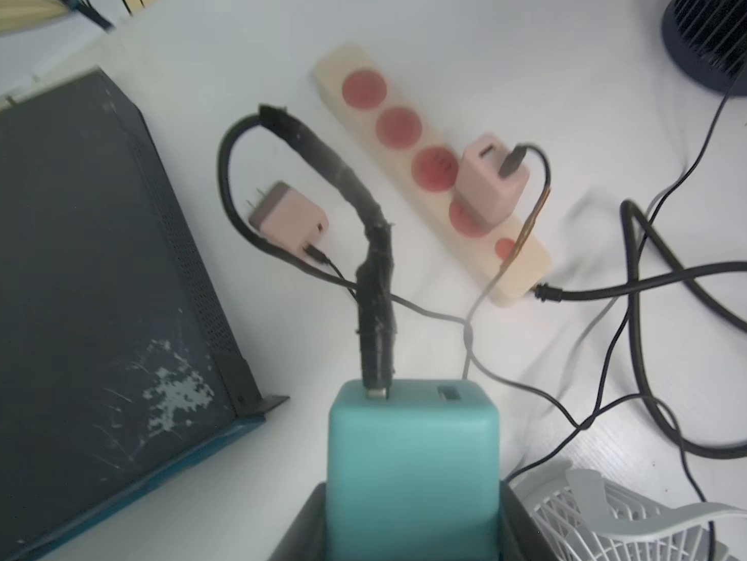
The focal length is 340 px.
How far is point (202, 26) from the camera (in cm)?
33.6
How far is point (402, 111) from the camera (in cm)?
27.7
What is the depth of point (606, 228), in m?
0.29
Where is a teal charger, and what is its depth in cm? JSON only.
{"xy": [412, 475], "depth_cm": 7.6}
